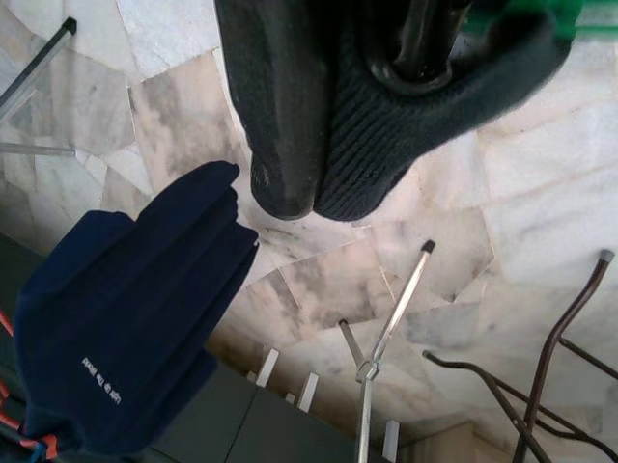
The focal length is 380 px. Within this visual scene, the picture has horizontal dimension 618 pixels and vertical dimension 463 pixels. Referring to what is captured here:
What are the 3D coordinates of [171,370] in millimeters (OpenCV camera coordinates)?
(-244, 239, 684)

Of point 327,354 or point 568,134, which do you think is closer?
point 568,134

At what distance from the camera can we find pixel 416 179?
0.86 meters

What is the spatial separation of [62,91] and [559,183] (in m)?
1.21

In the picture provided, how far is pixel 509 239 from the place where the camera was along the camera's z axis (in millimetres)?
876

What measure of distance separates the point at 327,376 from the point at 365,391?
602 mm

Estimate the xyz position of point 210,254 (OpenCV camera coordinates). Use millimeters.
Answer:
(-209, 34, 823)

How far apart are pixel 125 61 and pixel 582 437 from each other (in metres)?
1.51

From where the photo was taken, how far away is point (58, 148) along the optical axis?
1.11m

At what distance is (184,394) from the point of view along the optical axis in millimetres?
719

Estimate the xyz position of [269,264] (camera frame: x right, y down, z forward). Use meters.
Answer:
(-0.110, 0.079, 1.143)

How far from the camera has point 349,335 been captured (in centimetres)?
107.8

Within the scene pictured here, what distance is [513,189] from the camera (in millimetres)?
808

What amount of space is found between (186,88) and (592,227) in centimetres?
95.6

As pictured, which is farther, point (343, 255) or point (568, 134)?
point (343, 255)

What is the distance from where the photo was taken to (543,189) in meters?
0.79

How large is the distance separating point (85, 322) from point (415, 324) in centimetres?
86.4

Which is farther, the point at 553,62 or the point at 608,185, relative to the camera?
the point at 608,185

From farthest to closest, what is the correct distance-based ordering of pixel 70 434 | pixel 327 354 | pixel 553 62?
pixel 327 354, pixel 70 434, pixel 553 62

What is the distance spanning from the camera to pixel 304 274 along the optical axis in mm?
1125

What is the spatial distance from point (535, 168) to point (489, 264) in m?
0.26

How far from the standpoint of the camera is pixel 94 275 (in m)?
0.55

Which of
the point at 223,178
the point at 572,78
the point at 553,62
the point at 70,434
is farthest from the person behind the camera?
the point at 223,178
